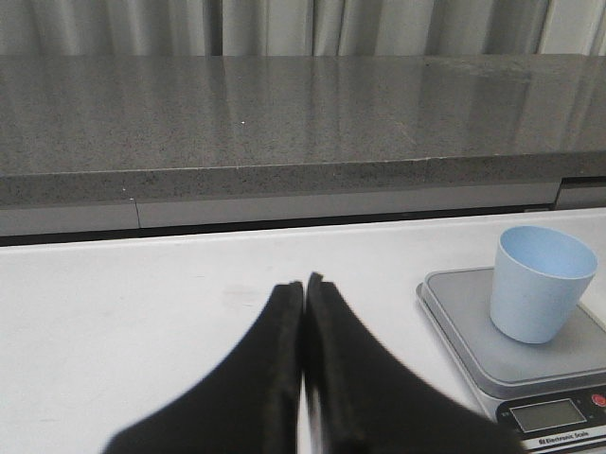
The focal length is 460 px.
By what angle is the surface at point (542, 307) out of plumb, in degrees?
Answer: 7
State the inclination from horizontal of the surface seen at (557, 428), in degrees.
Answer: 1
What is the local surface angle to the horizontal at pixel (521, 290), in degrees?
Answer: 82
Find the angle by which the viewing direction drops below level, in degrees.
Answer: 33
